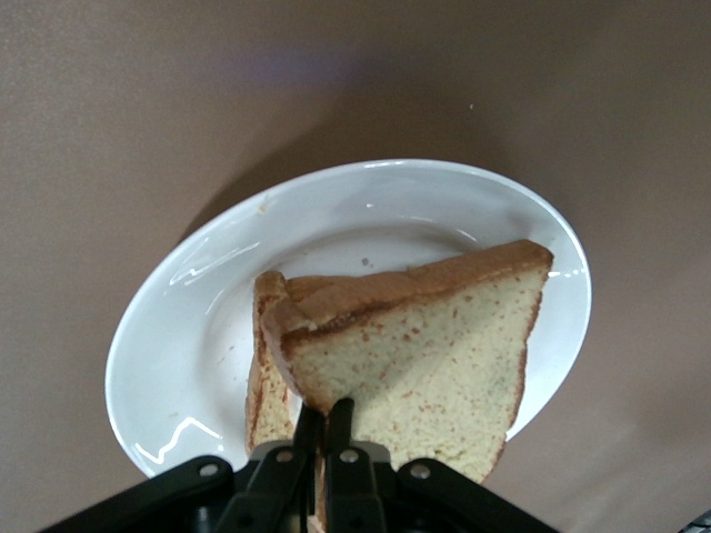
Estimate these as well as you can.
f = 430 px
(1) i need the depth for point [230, 67]
Answer in cm. No need to be exact.
Solution: 14
(2) Estimate how far from the lens the glossy round white plate at [200, 300] is. Answer in cm. No need to be exact.
Solution: 17
(3) Could you estimate how far point [609, 50] is from the camera, in cm? No need to be exact.
Solution: 17
(4) Taking 27 centimetres as the threshold, is point [136, 243] beyond it from the camera? Yes or no?
Solution: no
(5) i need the depth for point [97, 245]
Answer in cm. No need to be exact.
Solution: 17
(6) Along the viewing direction, how far away is point [136, 174], in cm? No need to be exact.
Solution: 16
(7) For this image, is point [529, 119] less than 8 centimetres away from the camera? Yes or no?
Solution: no
